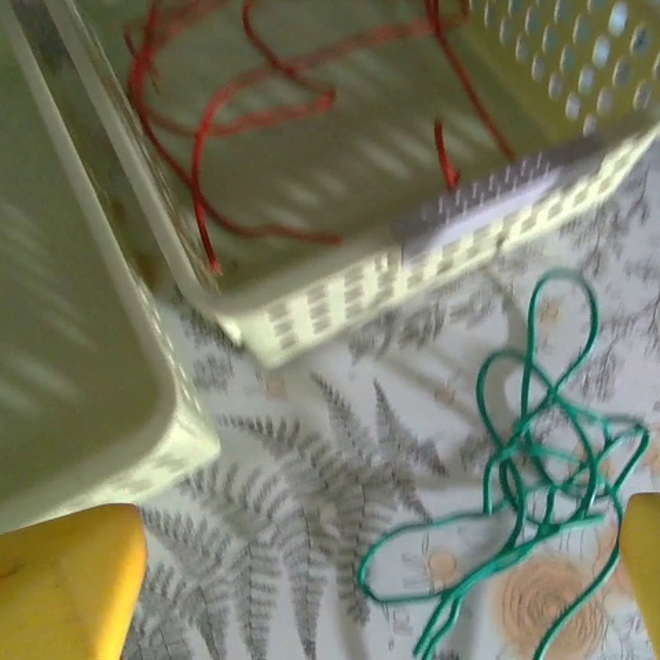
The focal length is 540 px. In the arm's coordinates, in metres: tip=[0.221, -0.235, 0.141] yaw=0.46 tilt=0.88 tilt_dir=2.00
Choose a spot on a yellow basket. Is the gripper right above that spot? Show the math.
Yellow basket: at (609, 72)
Going straight down, the gripper lands at: (371, 553)
Error right in the picture ≈ 0.107 m
Error up in the picture ≈ 0.194 m
Picture right, in the arm's axes = (cos(yaw), sin(yaw)) = (cos(0.46), sin(0.46)) = (0.896, 0.444)
Picture up, in the arm's axes = (-sin(yaw), cos(yaw)) = (-0.444, 0.896)
Move = error right × picture right + error up × picture up = 0.107 × (0.896, 0.444) + 0.194 × (-0.444, 0.896) = (0.010, 0.221) m
Target = tip + move = (0.221, -0.235) + (0.010, 0.221) = (0.231, -0.014) m
Length of the move = √(0.010² + 0.221²) = 0.221 m
Lined up (within 0.02 m)? 0.221 ≥ 0.02, so no
